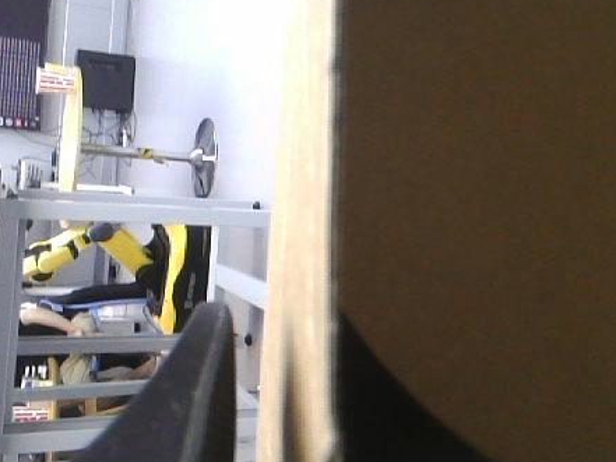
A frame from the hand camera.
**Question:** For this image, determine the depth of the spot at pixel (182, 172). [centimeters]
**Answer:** Approx. 398.0 centimeters

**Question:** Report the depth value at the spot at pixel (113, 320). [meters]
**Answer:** Approx. 3.963 meters

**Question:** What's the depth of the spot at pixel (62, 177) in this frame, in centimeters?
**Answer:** Approx. 314.4 centimeters

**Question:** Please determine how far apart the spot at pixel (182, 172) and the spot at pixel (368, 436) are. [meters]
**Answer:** Approx. 3.988 meters

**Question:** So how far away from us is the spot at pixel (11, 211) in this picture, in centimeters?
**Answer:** Approx. 157.8 centimeters

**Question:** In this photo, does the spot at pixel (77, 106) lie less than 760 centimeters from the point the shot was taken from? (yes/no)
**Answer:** Yes

